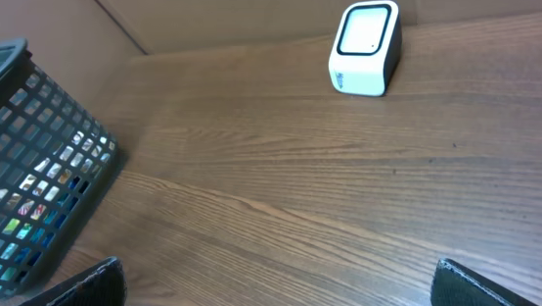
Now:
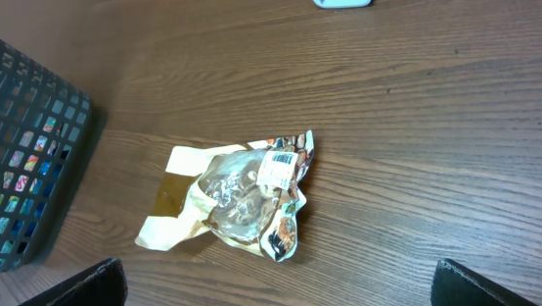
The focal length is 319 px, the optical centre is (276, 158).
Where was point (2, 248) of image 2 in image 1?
[3, 275]
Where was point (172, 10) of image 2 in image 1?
[204, 73]
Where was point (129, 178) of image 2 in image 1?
[141, 219]
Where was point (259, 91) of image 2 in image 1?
[277, 156]
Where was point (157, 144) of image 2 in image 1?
[173, 191]
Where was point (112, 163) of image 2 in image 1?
[126, 203]
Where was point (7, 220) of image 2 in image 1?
[16, 246]
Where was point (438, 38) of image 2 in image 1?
[439, 132]
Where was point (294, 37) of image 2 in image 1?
[313, 113]
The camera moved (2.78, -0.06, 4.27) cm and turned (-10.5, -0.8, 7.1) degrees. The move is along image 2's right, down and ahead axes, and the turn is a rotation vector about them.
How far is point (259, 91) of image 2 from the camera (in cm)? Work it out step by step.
Match in image 1: (277, 156)
Lens distortion: small
Corrected for the turn = (277, 156) rotated by (10.5, 0.8, -7.1) degrees = (278, 97)
Disparity in x = 278 - 259 = 19 px
Pixels from centre = 278 - 276 = 2 px
Depth = (focal length · move right - pixels from centre · move ahead) / disparity = (319 · 2.78 - 2 · 4.27) / 19 = (886.82 - 8.54) / 19 = 878.28 / 19 = 46.2 cm
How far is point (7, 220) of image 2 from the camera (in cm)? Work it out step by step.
Match in image 1: (16, 246)
Lens distortion: small
Corrected for the turn = (16, 246) rotated by (10.5, 0.8, -7.1) degrees = (42, 214)
Disparity in x = 42 - 7 = 35 px
Pixels from centre = 42 - 276 = -234 px
Depth = (focal length · move right - pixels from centre · move ahead) / disparity = (319 · 2.78 - (-234) · 4.27) / 35 = (886.82 - (-999.18)) / 35 = 1886 / 35 = 53.9 cm
